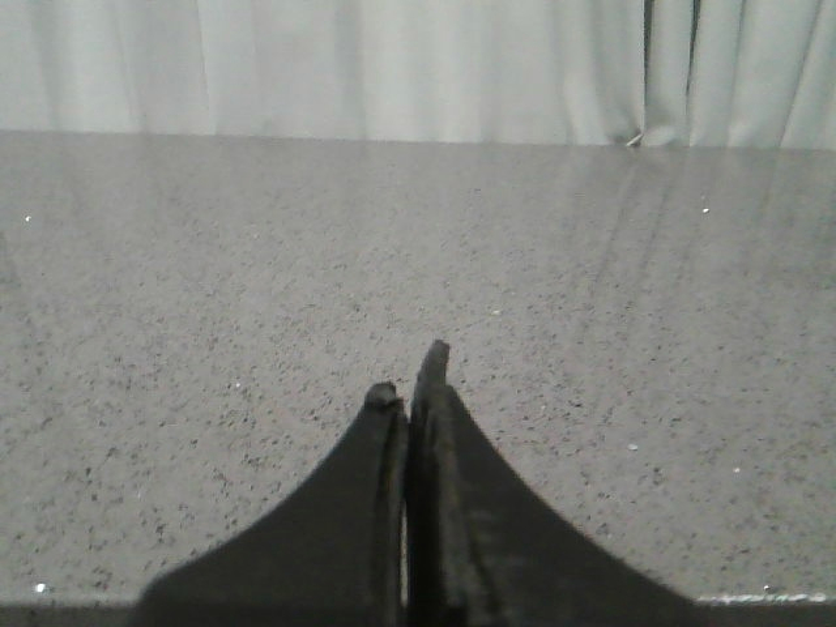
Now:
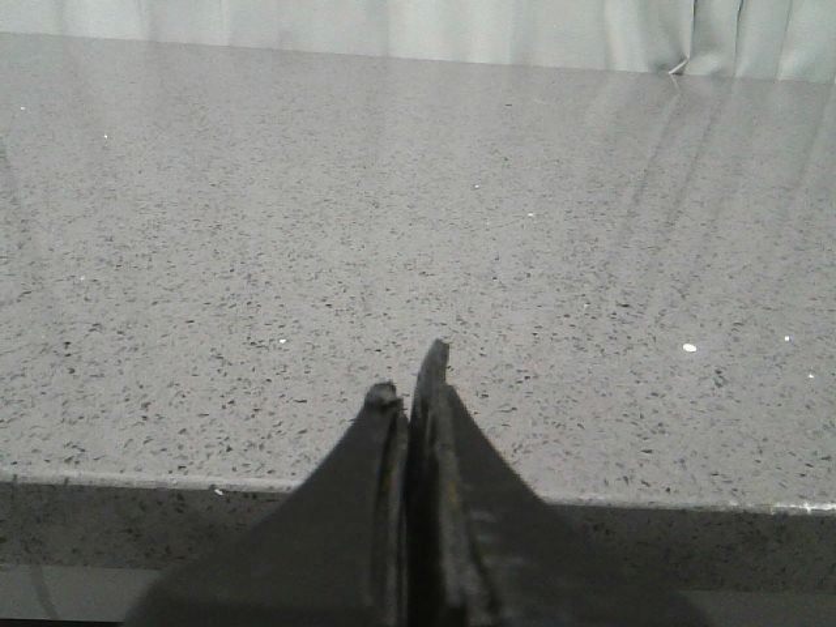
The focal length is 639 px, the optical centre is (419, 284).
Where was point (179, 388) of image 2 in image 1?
[188, 509]
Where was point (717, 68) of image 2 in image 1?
[672, 139]
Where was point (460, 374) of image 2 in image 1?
hidden
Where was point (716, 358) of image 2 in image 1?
[655, 452]
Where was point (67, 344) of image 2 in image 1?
[88, 468]
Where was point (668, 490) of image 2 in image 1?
hidden
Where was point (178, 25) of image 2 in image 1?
[167, 117]
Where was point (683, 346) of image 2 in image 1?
[627, 442]
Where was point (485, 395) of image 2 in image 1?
hidden
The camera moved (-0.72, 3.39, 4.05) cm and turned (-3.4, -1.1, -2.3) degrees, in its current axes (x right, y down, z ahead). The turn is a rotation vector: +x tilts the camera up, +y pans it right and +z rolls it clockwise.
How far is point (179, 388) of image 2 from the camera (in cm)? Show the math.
Same point in image 1: (188, 509)
Lens distortion: small
Corrected for the turn = (188, 509) rotated by (3.4, 1.1, 2.3) degrees = (198, 457)
Parallax in y = 457 - 388 = 69 px
Pixels from centre = 457 - 284 = 173 px
Depth = (focal length * move down - pixels from centre * move ahead) / parallax = (639 * 3.39 - 173 * 4.05) / 69 = (2166.21 - 700.65) / 69 = 1465.56 / 69 = 21.2 cm
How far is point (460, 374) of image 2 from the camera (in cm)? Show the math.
Same point in image 1: hidden, so can't triangulate
Depth by eye ≈ 23.5 cm
